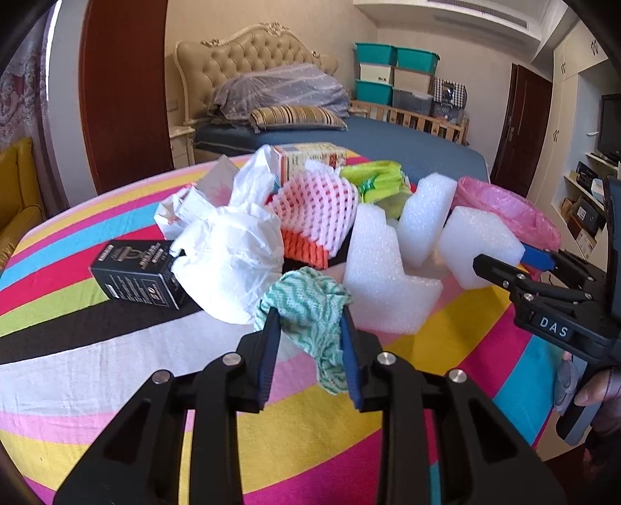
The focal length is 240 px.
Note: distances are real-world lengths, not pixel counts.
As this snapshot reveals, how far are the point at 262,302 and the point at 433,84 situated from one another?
3.466 metres

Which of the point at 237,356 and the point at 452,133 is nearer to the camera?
the point at 237,356

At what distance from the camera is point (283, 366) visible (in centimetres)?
14.1

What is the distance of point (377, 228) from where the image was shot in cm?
17.2

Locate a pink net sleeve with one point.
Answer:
(314,202)

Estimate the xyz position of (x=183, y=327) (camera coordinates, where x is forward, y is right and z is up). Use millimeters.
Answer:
(155, -94, -53)

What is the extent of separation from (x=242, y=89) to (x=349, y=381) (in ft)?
5.811

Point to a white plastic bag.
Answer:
(229,253)

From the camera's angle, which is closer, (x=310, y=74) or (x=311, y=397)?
(x=311, y=397)

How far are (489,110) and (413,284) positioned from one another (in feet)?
13.625

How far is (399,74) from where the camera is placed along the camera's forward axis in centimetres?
237.2

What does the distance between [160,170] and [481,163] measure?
1.871 metres

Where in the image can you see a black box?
(144, 272)

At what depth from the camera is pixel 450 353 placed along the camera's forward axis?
147mm

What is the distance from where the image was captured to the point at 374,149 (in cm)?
102.2

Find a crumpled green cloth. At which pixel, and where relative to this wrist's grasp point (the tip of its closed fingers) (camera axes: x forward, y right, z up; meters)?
(311, 311), offset (-0.019, 0.001, 0.009)

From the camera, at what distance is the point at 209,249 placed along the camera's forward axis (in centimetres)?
13.3

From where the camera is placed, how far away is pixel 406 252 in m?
0.203

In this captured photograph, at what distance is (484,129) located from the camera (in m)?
2.612

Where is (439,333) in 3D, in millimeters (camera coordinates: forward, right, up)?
(161, 101, -61)
